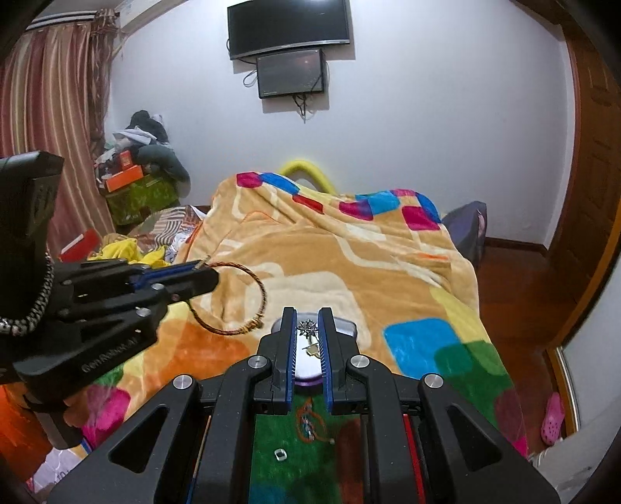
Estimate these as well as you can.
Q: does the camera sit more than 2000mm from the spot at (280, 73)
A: nope
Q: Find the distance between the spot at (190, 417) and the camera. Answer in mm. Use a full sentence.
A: The camera is separated from the spot at (190, 417) by 54mm.
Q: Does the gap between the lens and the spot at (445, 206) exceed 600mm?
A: yep
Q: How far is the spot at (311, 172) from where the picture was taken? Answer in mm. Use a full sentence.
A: From the lens, the spot at (311, 172) is about 1428mm away.
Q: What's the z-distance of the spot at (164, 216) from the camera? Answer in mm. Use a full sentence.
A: The depth of the spot at (164, 216) is 1115mm.
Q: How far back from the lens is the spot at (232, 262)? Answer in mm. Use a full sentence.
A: The spot at (232, 262) has a depth from the camera of 448mm.
